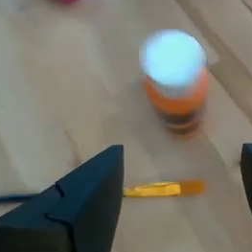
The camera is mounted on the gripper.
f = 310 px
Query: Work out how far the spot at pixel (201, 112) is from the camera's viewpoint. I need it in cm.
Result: I'd say 19.3 cm.
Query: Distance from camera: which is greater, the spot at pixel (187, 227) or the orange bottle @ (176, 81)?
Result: The farther one is the spot at pixel (187, 227).
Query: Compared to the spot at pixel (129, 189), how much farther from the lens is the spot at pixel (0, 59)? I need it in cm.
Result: Just about 5.3 cm.
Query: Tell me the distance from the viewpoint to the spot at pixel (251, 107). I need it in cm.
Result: It's 22.1 cm away.
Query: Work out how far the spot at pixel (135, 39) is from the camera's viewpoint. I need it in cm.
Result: I'd estimate 25.5 cm.
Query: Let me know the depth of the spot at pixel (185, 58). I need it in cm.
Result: About 13.5 cm.
